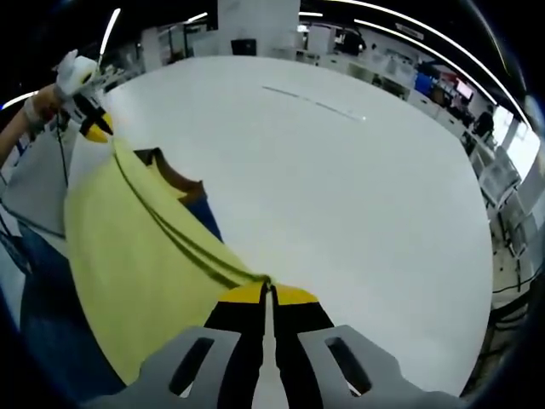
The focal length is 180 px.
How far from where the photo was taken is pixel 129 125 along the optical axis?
1.084 feet

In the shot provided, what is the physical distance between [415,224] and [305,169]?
16.8 centimetres

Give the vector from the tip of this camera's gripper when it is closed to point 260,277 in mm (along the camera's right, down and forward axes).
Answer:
(-18, -1, 2)

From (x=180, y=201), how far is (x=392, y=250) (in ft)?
0.789

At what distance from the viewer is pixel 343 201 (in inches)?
7.72

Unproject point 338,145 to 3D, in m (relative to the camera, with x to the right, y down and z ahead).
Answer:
(0.113, -0.098, 0.267)

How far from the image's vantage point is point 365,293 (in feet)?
0.436

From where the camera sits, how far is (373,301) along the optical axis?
12.8 cm

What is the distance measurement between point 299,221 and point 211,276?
0.322 ft

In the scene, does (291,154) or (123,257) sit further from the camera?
(291,154)

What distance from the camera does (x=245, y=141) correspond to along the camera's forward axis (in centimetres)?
26.1

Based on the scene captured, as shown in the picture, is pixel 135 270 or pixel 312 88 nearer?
pixel 135 270

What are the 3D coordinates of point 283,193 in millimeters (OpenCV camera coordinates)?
(16, -13, 200)

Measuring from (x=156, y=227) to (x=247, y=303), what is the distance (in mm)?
139

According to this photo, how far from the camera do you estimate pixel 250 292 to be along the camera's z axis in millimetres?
93

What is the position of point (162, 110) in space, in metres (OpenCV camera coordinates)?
(-0.279, -0.249, 0.364)

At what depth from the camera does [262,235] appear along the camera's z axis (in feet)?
0.552

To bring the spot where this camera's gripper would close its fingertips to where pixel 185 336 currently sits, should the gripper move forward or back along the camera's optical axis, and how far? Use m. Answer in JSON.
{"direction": "back", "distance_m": 0.076}

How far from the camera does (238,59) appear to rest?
2.892 ft

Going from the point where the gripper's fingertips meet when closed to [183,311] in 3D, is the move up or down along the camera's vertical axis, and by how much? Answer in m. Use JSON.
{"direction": "down", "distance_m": 0.031}

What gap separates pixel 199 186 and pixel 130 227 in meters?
0.097

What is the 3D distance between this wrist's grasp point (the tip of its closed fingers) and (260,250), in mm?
39

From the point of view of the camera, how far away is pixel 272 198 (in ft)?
0.642

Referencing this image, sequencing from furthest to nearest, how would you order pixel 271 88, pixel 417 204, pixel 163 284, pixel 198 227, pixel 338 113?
pixel 271 88 > pixel 338 113 > pixel 417 204 > pixel 198 227 > pixel 163 284

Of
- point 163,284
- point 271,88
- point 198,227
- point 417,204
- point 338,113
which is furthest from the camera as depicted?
point 271,88

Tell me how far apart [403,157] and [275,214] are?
0.283m

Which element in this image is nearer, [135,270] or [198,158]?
[135,270]
